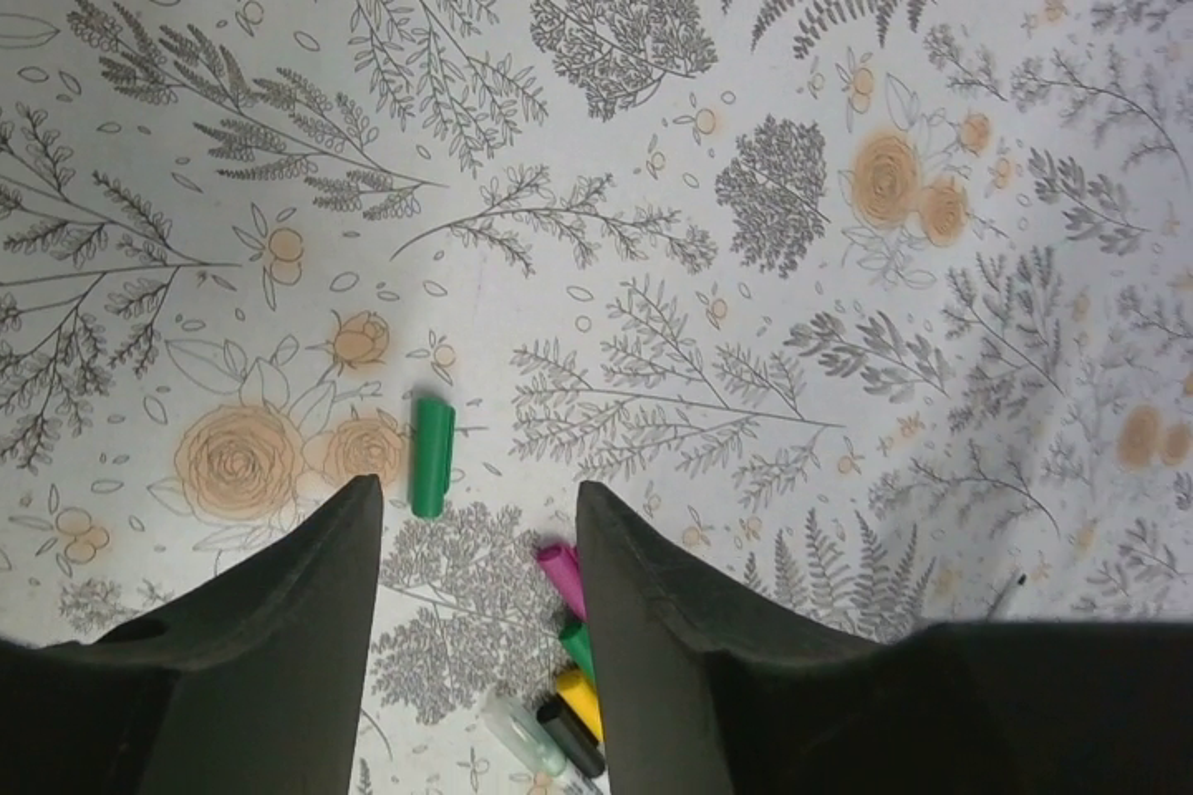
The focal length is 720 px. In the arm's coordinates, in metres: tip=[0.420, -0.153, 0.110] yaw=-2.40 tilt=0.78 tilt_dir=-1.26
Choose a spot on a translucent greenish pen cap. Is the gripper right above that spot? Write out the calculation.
Translucent greenish pen cap: pixel (434, 414)
Spot straight below the gripper: (371, 409)
Offset right in the image ≈ 0.020 m
Offset up in the image ≈ -0.001 m
Image right, in the arm's axes = (cos(yaw), sin(yaw)) = (cos(-2.40), sin(-2.40)) = (-0.737, -0.675)
Image up, in the arm's axes = (-sin(yaw), cos(yaw)) = (0.675, -0.737)
Move = offset right · image right + offset up · image up = 0.020 · (-0.737, -0.675) + (-0.001) · (0.675, -0.737) = (-0.015, -0.013) m
Target = tip + move = (0.420, -0.153) + (-0.015, -0.013) = (0.405, -0.166) m
Distance to move = √((-0.015)² + (-0.013)²) = 0.01985 m
Lined up (within 0.02 m)? 0.01985 < 0.02, so yes
